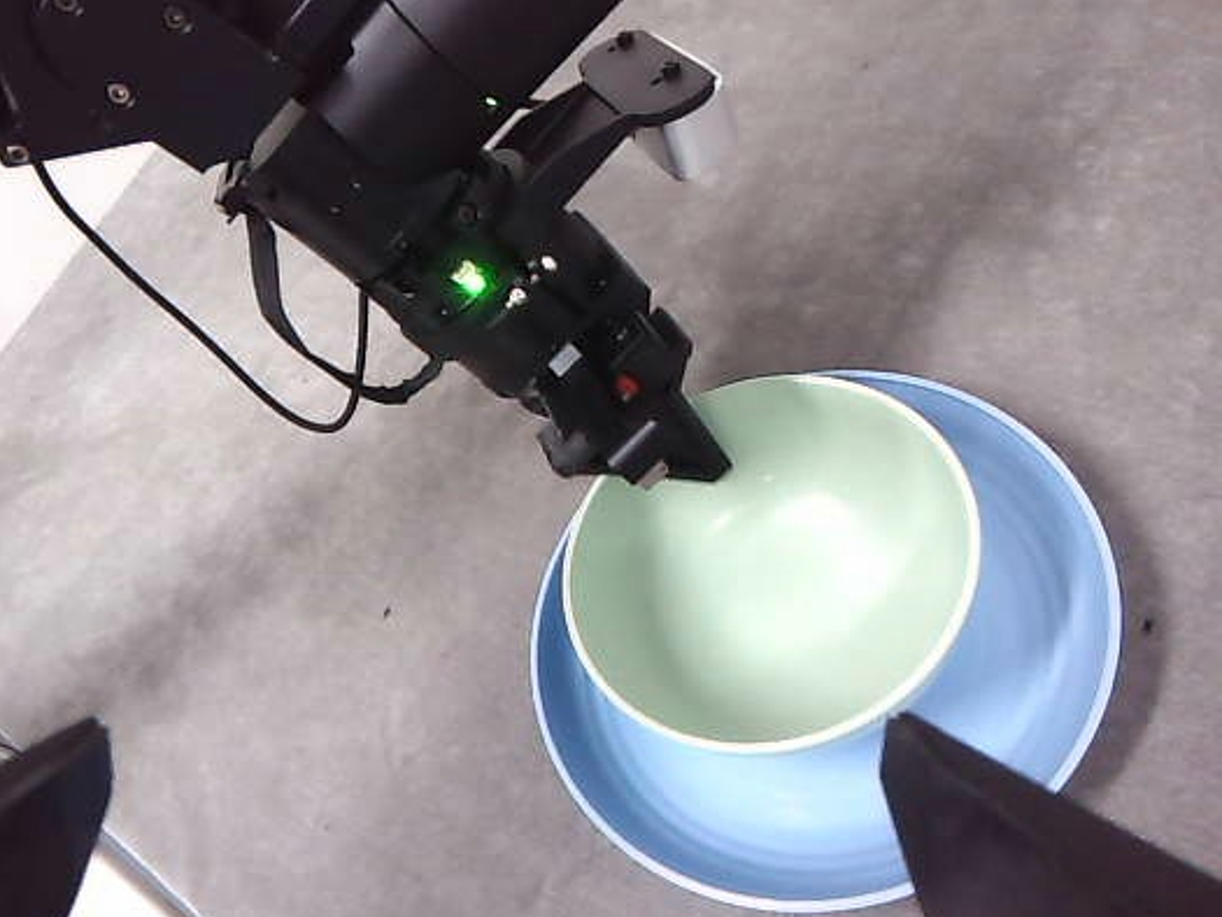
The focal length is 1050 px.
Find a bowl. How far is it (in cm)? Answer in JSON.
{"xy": [769, 559], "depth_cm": 39.8}
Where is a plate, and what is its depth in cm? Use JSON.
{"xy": [1036, 711], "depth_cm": 32.6}
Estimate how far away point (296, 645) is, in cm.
50.2
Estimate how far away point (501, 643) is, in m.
0.445
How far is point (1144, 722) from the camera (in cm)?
31.9
